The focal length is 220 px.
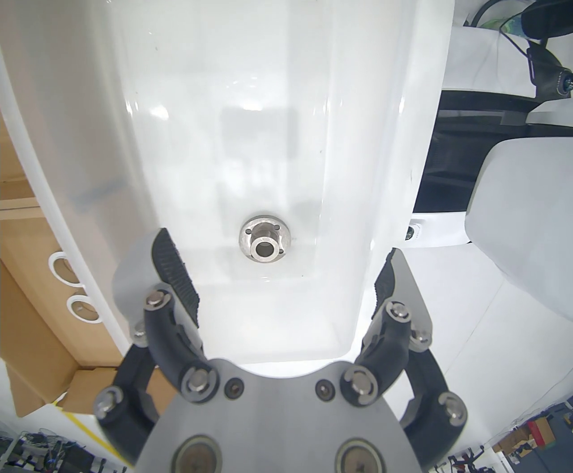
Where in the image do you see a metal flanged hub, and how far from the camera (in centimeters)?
(265, 243), 22.1 centimeters

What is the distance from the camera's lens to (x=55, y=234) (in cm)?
12.0

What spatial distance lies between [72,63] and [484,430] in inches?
196.53

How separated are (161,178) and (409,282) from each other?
21.5cm

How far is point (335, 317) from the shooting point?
0.743 feet

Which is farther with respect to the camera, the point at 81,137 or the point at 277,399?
the point at 81,137

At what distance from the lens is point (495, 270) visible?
1192mm

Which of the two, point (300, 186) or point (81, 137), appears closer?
point (81, 137)

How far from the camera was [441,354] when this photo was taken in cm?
154.9

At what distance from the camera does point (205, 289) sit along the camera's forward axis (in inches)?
10.43

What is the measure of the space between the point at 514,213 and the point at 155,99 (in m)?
0.379

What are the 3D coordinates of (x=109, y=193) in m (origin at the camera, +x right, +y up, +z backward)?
(-0.131, 0.036, -0.159)

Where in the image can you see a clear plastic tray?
(134, 179)

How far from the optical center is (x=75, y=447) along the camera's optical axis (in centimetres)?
209.0

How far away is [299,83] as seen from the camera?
0.172 m

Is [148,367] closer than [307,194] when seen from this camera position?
Yes

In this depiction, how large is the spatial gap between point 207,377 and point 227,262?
19.7 centimetres

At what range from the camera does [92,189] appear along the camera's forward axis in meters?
0.143

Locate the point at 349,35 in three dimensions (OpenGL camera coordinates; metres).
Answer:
(0.055, 0.159, -0.157)
